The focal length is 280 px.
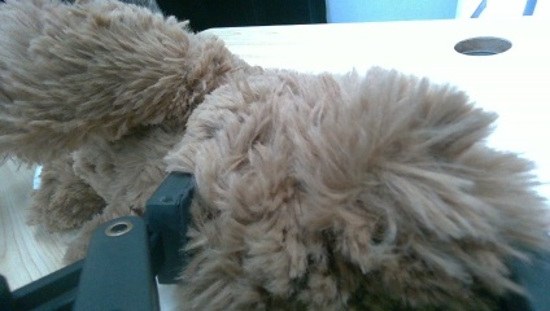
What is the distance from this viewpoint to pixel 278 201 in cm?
7.0

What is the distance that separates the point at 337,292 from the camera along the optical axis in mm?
61

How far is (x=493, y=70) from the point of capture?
26.3 cm

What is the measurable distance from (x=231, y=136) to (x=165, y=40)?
0.255 feet

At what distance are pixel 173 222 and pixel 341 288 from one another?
47 millimetres

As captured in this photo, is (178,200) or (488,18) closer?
(178,200)

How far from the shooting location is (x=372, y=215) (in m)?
0.063

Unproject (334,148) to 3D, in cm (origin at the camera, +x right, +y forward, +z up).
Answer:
(1.5, 7.0, 0.2)

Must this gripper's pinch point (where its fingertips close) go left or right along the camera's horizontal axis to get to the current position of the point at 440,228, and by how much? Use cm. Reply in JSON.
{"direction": "right", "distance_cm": 2.5}

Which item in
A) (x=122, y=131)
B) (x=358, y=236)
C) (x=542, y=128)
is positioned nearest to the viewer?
(x=358, y=236)

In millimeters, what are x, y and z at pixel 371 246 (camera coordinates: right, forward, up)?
(21, 60, -20)

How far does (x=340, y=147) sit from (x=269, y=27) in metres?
0.536

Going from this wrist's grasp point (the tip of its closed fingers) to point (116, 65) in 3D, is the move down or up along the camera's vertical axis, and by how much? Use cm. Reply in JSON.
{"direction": "up", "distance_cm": 4.8}

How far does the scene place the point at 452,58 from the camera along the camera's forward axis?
0.297 metres

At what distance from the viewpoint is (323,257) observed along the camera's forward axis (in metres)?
0.064

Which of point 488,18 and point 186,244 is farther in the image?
point 488,18

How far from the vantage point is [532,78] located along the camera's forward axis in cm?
24.1

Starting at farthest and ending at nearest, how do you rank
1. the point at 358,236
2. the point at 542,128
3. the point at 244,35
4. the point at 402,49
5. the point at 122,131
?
the point at 244,35, the point at 402,49, the point at 542,128, the point at 122,131, the point at 358,236

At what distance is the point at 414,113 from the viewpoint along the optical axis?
7.0cm

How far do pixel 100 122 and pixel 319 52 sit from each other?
1.058 ft

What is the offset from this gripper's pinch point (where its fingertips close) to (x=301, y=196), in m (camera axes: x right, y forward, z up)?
(-0.002, -0.043, -0.004)

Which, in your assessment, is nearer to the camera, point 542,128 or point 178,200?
point 178,200

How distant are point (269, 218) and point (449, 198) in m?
0.041

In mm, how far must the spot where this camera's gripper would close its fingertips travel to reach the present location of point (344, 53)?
306

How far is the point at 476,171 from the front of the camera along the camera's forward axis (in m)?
0.065

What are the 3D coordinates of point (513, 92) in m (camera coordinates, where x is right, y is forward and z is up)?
(0.198, 0.232, 0.052)
